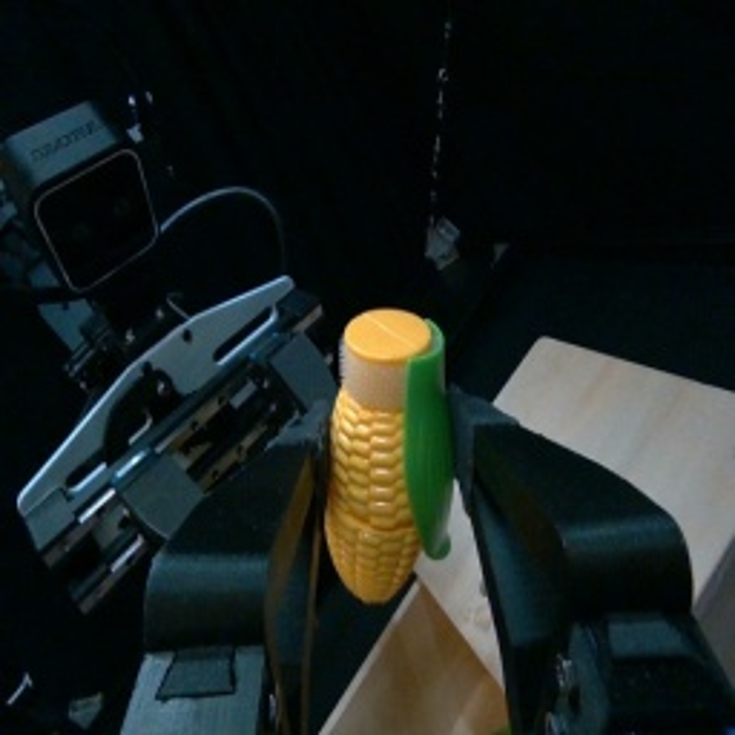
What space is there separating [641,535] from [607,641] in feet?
0.046

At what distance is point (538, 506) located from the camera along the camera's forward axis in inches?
3.23

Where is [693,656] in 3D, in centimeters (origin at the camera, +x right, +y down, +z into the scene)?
(4.9, 3.2, 6.7)

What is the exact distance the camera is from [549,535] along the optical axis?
0.078 m

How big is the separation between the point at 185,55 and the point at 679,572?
593mm

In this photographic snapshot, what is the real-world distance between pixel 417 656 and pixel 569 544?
0.751 feet

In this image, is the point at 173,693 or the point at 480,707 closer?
the point at 173,693

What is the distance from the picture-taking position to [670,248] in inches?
16.17

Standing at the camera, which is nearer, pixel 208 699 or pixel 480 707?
pixel 208 699

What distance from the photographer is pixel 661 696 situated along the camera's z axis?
0.064 m

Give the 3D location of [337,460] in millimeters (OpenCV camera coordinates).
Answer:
(-8, 19, 124)

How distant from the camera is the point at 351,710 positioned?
25.8 cm

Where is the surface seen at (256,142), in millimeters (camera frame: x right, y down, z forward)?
(-135, -209, 551)

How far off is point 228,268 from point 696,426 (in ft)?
1.655

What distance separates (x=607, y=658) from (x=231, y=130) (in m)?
0.570

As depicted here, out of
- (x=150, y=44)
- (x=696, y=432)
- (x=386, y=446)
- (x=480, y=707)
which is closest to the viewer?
(x=386, y=446)

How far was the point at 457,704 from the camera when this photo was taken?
0.287 meters

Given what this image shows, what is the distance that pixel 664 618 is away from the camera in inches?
2.80

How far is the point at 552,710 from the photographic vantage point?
3.24 inches

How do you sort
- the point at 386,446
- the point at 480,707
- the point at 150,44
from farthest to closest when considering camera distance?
the point at 150,44
the point at 480,707
the point at 386,446

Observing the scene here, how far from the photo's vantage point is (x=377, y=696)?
0.266 m

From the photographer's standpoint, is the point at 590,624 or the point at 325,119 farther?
the point at 325,119
